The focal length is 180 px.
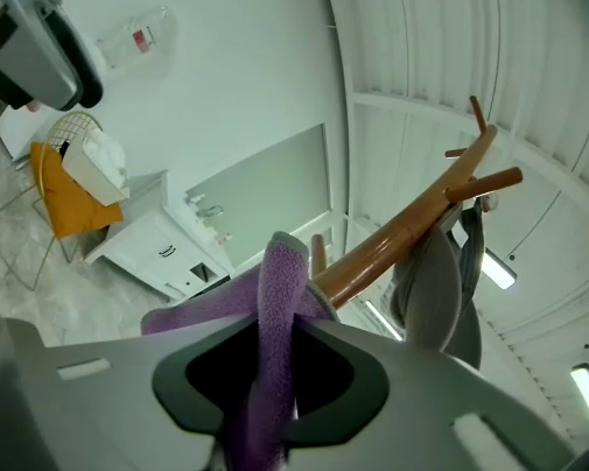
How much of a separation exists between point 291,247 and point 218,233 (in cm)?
195.8

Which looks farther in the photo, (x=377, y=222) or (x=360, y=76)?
(x=377, y=222)

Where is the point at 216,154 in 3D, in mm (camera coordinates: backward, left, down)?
(-1285, 639, -675)

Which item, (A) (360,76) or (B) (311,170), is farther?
(B) (311,170)

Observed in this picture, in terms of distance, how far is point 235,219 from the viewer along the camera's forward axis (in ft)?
6.183

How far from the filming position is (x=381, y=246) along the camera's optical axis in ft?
0.477

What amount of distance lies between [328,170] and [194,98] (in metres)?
1.751

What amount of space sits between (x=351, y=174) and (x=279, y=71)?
4.785 feet

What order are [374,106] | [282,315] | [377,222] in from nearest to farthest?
1. [282,315]
2. [374,106]
3. [377,222]

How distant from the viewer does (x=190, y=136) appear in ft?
3.540

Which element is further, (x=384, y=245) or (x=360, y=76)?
(x=360, y=76)

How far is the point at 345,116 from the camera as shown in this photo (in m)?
1.773

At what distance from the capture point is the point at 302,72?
1.214m

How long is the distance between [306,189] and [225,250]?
131.0 centimetres

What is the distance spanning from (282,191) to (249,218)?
0.513 metres

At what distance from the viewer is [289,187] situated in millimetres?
2065

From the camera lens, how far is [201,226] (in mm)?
1466

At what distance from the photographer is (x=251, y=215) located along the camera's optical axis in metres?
1.984

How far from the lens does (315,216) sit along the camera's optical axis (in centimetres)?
274.6

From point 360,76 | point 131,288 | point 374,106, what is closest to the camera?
point 131,288

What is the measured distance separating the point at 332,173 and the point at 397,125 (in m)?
0.986

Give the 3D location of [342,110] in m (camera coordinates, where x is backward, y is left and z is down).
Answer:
(-1.698, -0.564, -1.393)

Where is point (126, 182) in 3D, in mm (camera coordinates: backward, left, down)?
(-662, 876, -276)
